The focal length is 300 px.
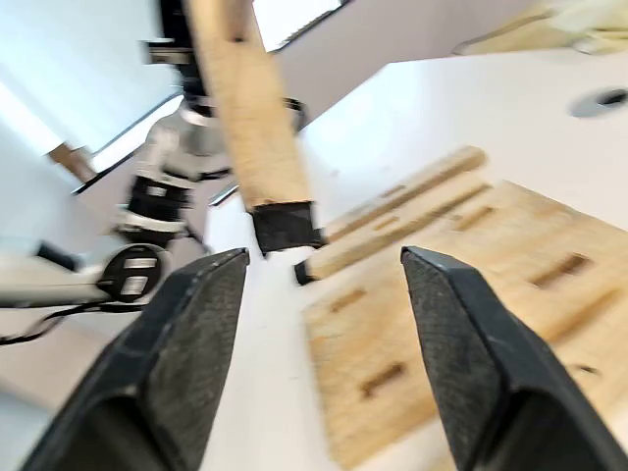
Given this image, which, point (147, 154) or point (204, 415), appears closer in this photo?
point (204, 415)

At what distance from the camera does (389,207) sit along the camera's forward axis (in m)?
0.39

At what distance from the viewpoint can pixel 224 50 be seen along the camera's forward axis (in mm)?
153

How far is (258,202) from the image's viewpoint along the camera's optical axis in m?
0.15

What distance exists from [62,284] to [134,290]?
0.205 feet

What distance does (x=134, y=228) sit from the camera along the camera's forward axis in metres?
0.33

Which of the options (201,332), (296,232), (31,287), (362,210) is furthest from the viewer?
(362,210)

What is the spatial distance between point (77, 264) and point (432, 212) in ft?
1.26

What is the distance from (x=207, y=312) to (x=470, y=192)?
32.6cm

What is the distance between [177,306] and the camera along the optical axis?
6.3cm

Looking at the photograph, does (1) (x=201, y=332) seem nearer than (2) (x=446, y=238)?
Yes

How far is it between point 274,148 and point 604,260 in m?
0.22

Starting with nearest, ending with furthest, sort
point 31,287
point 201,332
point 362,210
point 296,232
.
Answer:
point 201,332 < point 296,232 < point 31,287 < point 362,210

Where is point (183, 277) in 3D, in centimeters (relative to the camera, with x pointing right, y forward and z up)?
(-3.2, 7.1, -0.8)

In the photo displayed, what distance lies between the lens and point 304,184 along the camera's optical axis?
0.16m

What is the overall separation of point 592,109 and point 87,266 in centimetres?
57.5

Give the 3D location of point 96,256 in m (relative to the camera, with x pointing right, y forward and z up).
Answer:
(-0.238, 0.318, -0.012)

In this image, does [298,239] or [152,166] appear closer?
[298,239]

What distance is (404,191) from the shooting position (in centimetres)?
39.3

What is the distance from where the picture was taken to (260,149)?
0.15 meters

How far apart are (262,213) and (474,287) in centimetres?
11.2

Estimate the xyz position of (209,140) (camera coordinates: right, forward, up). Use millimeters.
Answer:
(-107, 288, 101)

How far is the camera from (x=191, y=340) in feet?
0.21
